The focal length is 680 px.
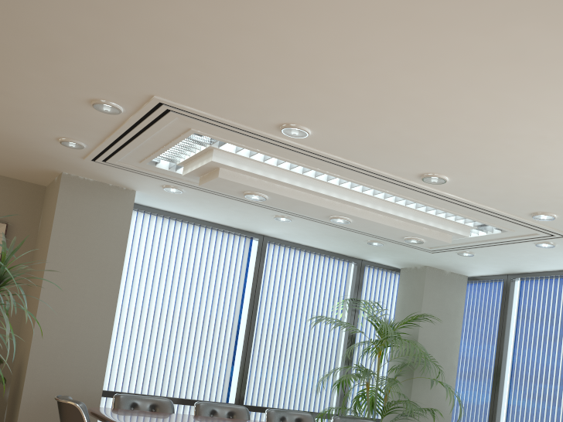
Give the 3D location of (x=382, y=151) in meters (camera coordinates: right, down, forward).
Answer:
(0.77, -0.44, 5.25)

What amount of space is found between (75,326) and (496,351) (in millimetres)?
5529

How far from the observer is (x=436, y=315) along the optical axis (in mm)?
9564

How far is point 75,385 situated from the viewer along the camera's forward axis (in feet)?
23.4

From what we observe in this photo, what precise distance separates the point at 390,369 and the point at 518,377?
1832mm

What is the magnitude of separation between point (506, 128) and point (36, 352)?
202 inches

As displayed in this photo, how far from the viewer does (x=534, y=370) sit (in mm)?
8591

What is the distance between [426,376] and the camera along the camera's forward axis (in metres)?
9.34

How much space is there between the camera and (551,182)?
5.34 metres

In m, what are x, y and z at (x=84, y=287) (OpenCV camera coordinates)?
(-2.10, 0.82, 7.34)

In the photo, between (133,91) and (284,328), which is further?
(284,328)

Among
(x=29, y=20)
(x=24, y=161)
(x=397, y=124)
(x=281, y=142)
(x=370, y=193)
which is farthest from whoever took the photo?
(x=24, y=161)

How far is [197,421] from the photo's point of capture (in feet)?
19.3

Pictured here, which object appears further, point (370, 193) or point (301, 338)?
point (301, 338)

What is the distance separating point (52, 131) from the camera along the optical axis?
6.04 meters

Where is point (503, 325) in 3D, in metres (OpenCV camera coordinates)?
(3.05, 1.56, 9.15)

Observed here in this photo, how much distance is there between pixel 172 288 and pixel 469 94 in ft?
17.7

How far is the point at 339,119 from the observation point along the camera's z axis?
4756 millimetres

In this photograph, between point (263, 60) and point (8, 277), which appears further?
point (263, 60)

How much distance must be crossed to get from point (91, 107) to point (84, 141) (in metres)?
0.93

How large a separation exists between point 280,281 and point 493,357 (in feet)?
10.5

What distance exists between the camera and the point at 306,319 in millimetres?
9474

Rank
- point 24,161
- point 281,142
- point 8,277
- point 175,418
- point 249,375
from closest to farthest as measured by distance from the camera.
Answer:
point 8,277 → point 281,142 → point 175,418 → point 24,161 → point 249,375
